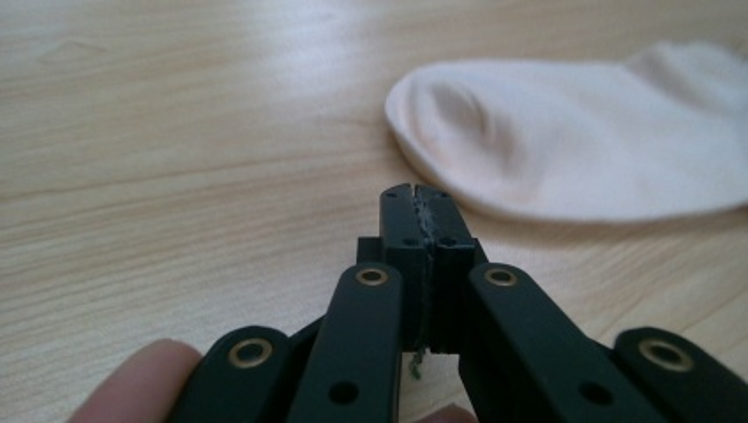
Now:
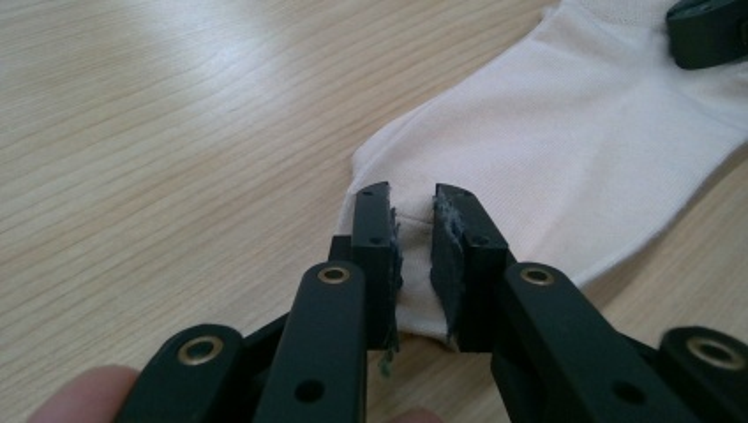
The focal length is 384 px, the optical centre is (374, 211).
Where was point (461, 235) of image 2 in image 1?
on the gripper
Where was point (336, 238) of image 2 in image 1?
on the gripper
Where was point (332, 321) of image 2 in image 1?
on the gripper
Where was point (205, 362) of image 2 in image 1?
on the gripper
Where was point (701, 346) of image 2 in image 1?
on the gripper
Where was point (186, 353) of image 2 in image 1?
on the gripper
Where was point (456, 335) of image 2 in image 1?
on the gripper
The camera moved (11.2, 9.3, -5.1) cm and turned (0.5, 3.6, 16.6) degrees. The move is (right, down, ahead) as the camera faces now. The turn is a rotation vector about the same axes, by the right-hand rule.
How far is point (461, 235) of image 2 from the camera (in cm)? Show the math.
Same point in image 1: it moves with the camera, so can't triangulate
Depth ≈ 8.0 cm
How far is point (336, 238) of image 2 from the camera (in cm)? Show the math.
Same point in image 1: it moves with the camera, so can't triangulate
Depth ≈ 8.8 cm
